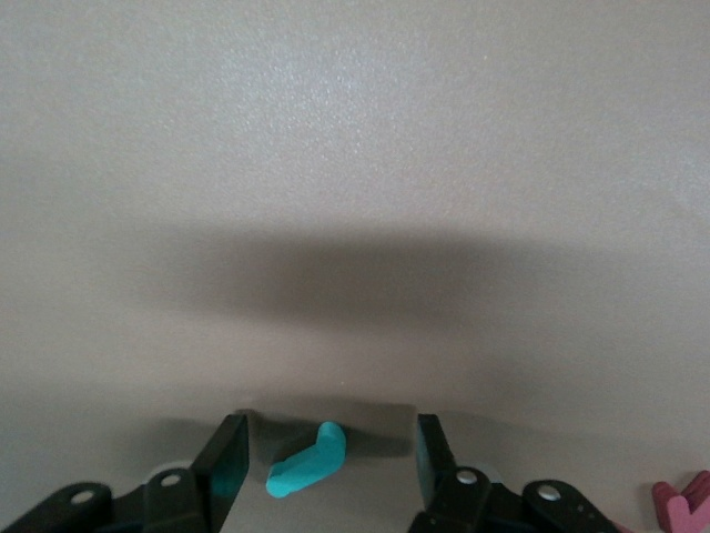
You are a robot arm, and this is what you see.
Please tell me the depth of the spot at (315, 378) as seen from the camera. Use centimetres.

15.2 centimetres

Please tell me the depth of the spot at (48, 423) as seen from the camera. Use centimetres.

15.4 centimetres

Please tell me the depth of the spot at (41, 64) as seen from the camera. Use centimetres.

13.1 centimetres

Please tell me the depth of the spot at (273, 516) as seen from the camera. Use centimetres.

16.3 centimetres

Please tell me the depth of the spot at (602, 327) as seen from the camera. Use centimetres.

15.0 centimetres

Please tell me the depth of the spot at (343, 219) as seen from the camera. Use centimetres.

14.1 centimetres

